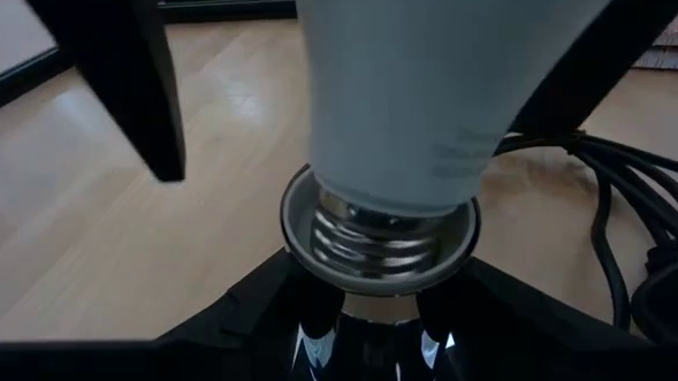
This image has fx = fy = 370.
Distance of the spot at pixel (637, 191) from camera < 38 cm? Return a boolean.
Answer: true
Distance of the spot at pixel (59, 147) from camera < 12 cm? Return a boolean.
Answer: false
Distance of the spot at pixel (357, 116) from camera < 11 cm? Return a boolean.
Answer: true
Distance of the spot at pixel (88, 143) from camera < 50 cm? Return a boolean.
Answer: true
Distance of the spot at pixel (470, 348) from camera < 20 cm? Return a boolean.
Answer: true
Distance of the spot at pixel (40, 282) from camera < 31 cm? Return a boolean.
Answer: true
